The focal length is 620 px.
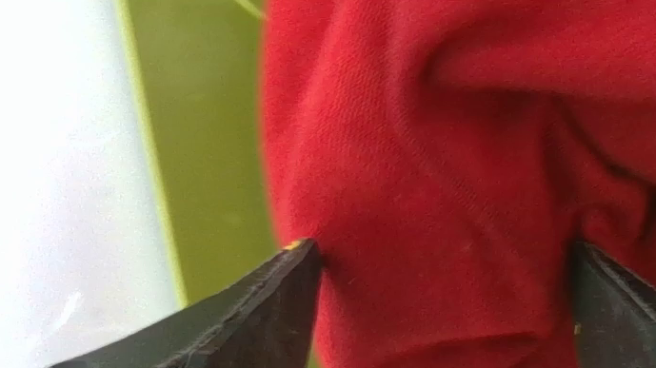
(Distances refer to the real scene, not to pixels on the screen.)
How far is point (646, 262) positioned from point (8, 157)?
0.279m

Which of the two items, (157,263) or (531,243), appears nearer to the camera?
(531,243)

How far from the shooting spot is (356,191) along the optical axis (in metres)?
0.132

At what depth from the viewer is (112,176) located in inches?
13.29

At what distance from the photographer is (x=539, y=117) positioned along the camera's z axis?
129 millimetres

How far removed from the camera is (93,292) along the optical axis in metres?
0.315

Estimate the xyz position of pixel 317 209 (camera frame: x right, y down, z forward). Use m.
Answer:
(-0.002, 0.006, 0.137)

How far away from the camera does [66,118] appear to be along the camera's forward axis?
332mm

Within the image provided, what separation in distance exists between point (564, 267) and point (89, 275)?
0.245 meters

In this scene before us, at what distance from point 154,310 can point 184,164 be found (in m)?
0.075

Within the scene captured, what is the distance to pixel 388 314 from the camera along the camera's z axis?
0.137 metres

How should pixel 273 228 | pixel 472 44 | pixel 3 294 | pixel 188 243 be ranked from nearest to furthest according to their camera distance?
pixel 472 44 → pixel 3 294 → pixel 188 243 → pixel 273 228

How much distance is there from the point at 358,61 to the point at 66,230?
23.3 centimetres

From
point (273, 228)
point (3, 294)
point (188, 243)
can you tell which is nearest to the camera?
point (3, 294)

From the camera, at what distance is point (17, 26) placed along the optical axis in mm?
329

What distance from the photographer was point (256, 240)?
0.353m

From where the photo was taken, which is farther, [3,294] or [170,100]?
[170,100]

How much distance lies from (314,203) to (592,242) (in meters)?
0.063

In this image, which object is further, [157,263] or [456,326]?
[157,263]

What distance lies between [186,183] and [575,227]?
0.237m

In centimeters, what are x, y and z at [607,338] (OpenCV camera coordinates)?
(5.1, 2.9, 10.6)

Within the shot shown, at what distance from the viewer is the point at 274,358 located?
11.7 centimetres

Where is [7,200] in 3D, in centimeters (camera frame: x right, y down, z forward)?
(-13.9, 0.7, 30.4)
